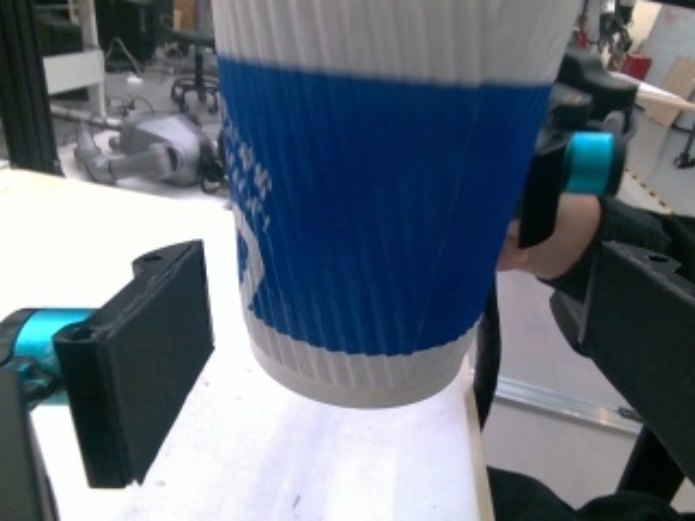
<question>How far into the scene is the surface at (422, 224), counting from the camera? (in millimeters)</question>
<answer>~80 millimeters</answer>
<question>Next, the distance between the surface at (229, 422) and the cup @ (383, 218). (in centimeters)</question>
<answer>~28.2 centimeters</answer>
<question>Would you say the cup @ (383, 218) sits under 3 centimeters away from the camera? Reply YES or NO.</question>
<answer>NO</answer>
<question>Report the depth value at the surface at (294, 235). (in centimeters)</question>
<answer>~8.6 centimeters</answer>
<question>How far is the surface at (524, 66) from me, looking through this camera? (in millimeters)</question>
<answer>~72 millimeters</answer>
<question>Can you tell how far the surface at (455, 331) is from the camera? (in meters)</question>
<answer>~0.097 meters</answer>
